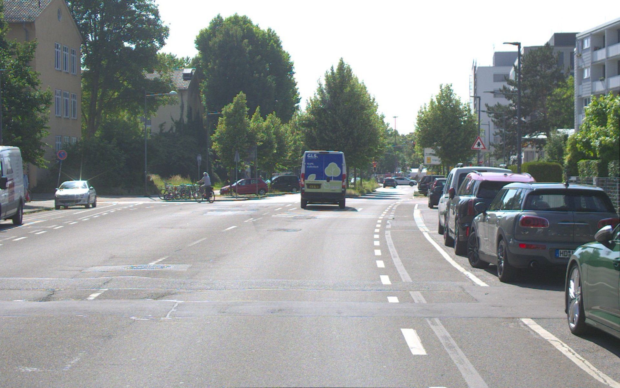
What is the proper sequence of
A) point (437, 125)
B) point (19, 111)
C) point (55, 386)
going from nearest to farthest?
point (55, 386), point (19, 111), point (437, 125)

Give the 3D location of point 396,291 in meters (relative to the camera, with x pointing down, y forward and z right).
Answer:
(1.26, 13.91, 1.11)

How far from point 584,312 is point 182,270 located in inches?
294

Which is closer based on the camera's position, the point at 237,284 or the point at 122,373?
the point at 122,373

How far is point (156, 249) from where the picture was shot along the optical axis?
21.2 m

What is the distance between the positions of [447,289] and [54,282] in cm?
524

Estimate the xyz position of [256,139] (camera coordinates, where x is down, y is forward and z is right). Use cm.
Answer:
(-361, 7988, -372)

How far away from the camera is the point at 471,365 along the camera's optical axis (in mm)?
8828

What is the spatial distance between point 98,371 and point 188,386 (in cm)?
98

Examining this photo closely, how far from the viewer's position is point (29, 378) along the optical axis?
7.99 m

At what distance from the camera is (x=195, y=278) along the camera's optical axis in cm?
1536

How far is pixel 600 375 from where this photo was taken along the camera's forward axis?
27.5ft

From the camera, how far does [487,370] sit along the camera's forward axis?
8.61 metres

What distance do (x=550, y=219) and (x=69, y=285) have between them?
262 inches

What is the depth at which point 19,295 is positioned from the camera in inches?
526

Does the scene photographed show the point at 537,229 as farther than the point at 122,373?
Yes

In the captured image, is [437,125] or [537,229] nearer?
[537,229]

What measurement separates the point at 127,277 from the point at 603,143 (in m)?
23.7

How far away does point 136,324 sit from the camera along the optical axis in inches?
429

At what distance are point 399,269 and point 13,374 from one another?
9.68 meters

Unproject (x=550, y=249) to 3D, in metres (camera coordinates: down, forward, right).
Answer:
(0.82, 15.35, 3.36)

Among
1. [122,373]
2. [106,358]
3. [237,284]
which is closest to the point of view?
[122,373]

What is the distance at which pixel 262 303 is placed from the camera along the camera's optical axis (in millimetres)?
12577
